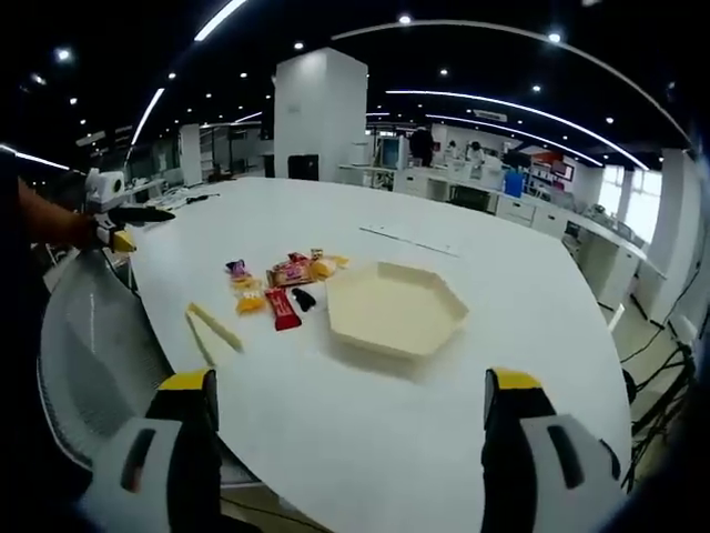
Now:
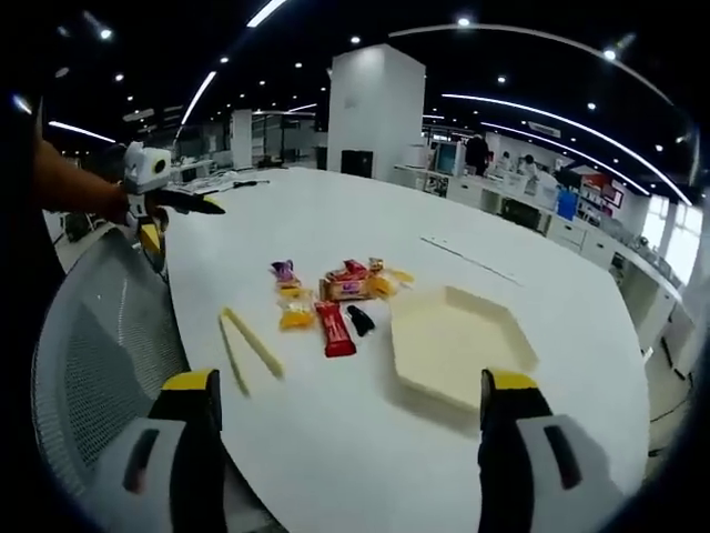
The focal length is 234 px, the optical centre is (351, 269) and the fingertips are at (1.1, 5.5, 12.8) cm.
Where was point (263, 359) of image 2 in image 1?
[225, 338]
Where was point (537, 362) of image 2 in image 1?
[467, 312]
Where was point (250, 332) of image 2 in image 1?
[212, 320]
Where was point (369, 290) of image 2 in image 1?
[311, 274]
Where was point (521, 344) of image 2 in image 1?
[452, 301]
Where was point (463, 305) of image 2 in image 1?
[394, 277]
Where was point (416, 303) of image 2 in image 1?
[349, 279]
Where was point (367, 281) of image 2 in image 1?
[308, 267]
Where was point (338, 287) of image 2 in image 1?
[283, 274]
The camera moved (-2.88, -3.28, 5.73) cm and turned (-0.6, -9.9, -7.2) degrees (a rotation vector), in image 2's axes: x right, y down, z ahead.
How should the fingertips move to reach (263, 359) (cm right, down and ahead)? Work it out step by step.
Match in image 1: (225, 338)
Lens distortion: significant, but it mostly cancels in the depth
Without the rotation = (225, 338) rotated by (0.6, 9.9, 7.2) degrees = (267, 318)
Parallax in y = 318 − 359 = -41 px
Pixels from centre = 318 − 269 = 49 px
Depth = (focal length × move down − pixels from centre × move ahead) / parallax = (234 × (-3.28) − 49 × 5.73) / (-41) = (-767.52 − 280.77) / (-41) = -1048.29 / (-41) = 25.6 cm
Right of the camera ≈ -10.6 cm
Down from the camera ≈ 10.8 cm
From the fingertips = (right, down, depth) − fingertips = (-10.6, 10.8, 25.6) − (1.1, 5.5, 12.8) = (-11.7, 5.3, 12.8) cm
Between the fingers? no
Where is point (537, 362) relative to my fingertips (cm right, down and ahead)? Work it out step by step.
Match in image 1: (467, 312)
Lens distortion: too large to triangulate
Depth by eye ≈ 20.6 cm
Right of the camera ≈ 23.4 cm
Down from the camera ≈ 11.6 cm
From the fingertips = (right, down, depth) − fingertips = (23.4, 11.6, 20.6) − (1.1, 5.5, 12.8) = (22.3, 6.1, 7.8) cm
Between the fingers? no
